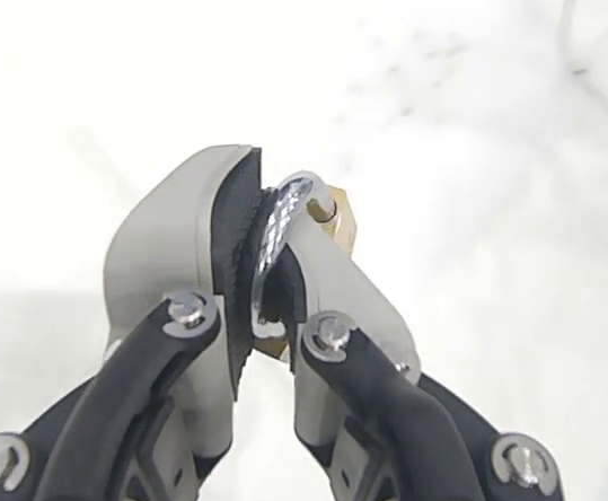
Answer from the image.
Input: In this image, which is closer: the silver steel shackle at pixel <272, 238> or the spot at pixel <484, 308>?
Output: the silver steel shackle at pixel <272, 238>
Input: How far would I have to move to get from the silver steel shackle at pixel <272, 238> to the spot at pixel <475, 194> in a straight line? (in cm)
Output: 22.0 cm
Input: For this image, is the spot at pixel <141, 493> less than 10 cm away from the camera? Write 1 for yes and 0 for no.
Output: 1
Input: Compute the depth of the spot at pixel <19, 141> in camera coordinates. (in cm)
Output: 20.4 cm
